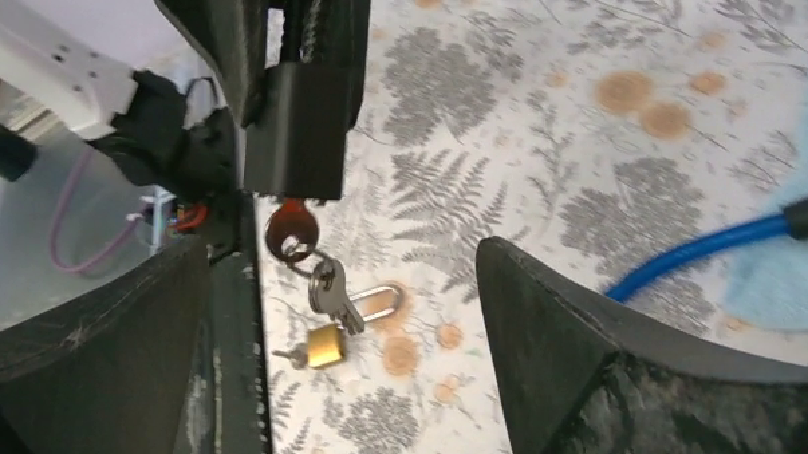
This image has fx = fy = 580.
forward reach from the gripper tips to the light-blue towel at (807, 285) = 6.6 centimeters
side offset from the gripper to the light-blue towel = right by 24.2 centimeters
